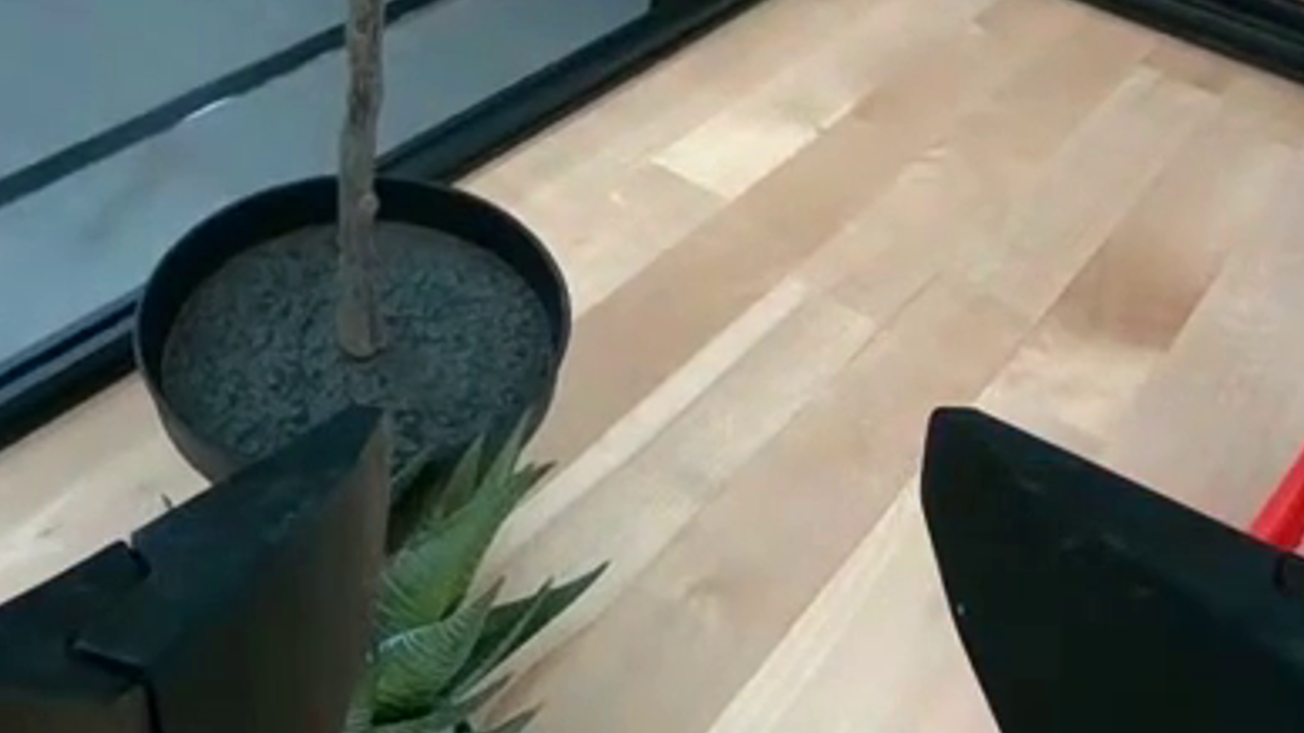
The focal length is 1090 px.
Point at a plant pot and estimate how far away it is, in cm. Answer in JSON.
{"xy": [247, 374], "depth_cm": 30.6}
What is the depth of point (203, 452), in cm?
27.7
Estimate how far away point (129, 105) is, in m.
2.292
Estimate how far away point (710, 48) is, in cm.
63.4
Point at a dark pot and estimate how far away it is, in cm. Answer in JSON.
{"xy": [421, 206], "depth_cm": 35.7}
